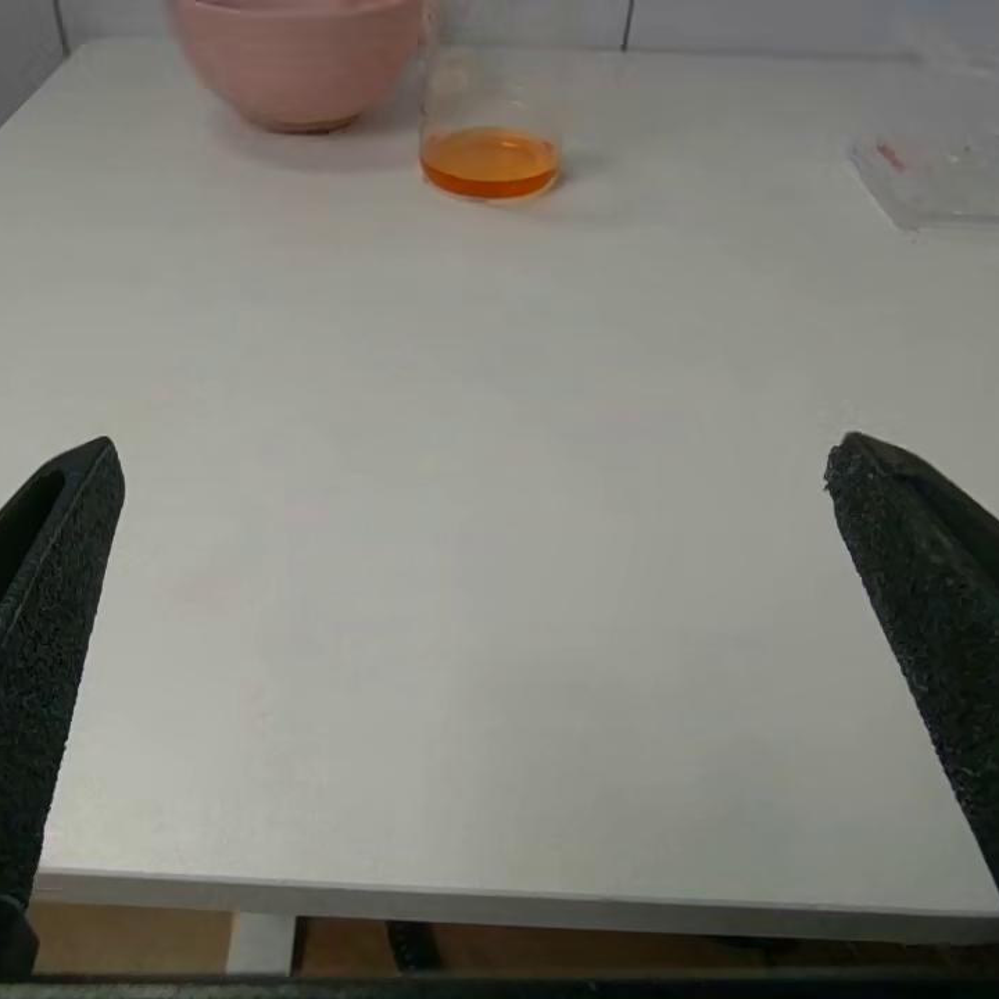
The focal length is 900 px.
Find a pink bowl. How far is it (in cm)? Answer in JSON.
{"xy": [303, 60], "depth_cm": 46.0}
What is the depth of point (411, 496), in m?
0.303
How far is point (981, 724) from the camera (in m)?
0.087
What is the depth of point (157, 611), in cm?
26.8
